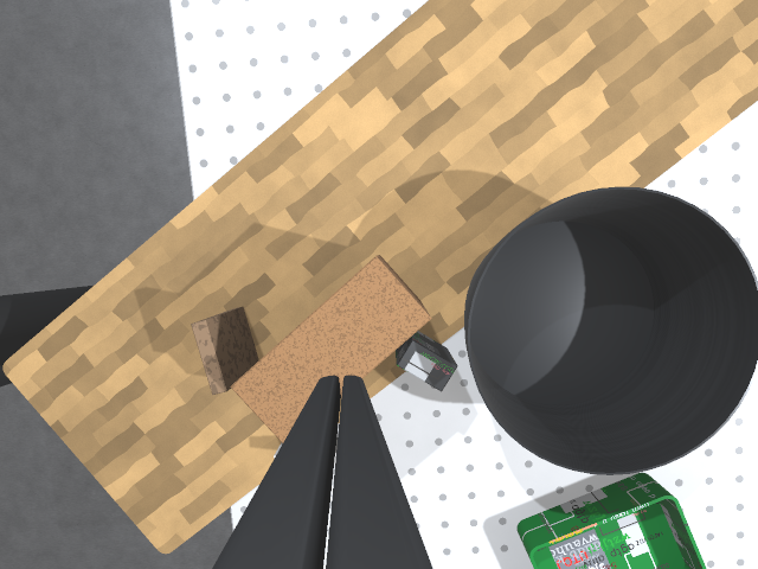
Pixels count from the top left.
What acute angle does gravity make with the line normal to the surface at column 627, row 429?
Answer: around 81°
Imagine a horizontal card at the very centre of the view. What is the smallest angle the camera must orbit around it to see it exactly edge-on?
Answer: around 85°
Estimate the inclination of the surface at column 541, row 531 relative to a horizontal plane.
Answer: around 90°
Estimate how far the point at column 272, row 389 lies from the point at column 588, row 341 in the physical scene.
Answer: around 23 cm
